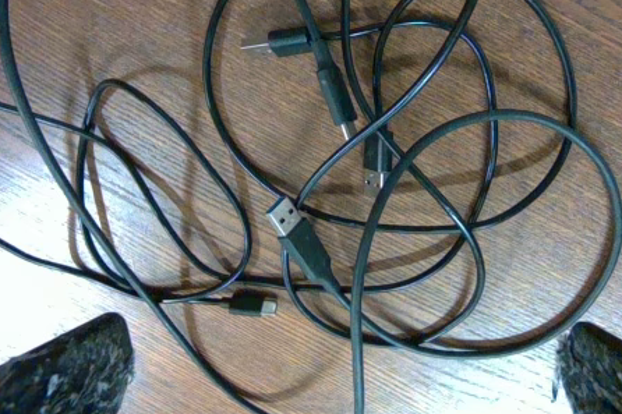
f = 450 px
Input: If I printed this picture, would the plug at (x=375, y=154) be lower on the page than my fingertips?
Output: No.
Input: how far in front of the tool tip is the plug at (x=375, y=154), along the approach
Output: 11.1 centimeters.
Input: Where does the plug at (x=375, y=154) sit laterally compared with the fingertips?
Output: 0.9 centimeters right.
